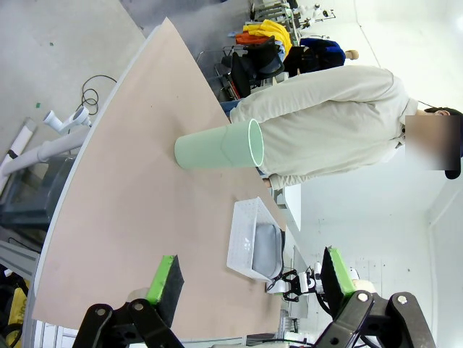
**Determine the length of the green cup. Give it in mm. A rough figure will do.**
I'd put the green cup at 174 millimeters.

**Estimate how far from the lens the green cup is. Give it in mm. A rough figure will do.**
The green cup sits about 456 millimeters away.

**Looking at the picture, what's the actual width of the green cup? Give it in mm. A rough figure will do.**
The green cup: about 75 millimeters.

